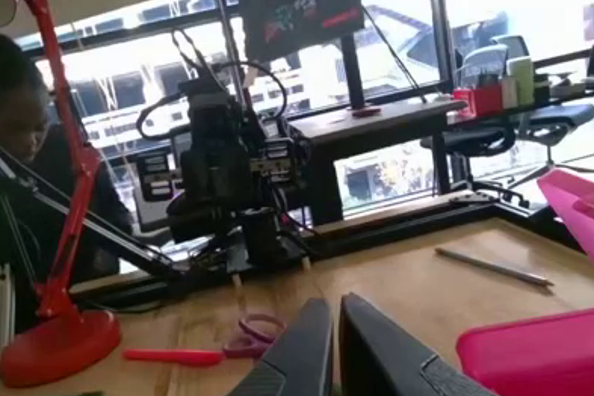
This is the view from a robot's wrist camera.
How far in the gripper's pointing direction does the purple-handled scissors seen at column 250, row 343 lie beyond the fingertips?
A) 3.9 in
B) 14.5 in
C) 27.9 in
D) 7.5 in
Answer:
B) 14.5 in
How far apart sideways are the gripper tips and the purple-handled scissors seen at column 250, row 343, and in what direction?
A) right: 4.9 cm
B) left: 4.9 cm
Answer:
B) left: 4.9 cm
